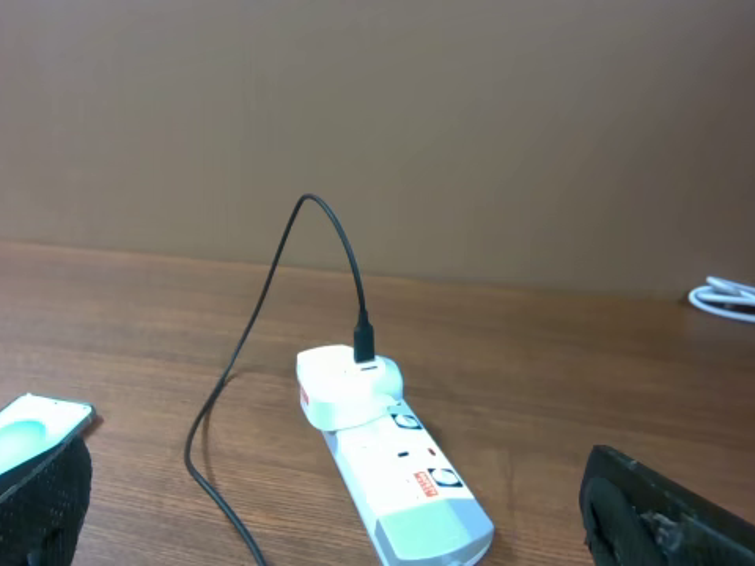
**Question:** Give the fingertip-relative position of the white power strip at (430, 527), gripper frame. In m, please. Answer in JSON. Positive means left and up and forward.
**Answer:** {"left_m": -0.050, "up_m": -0.167, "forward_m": 0.126}

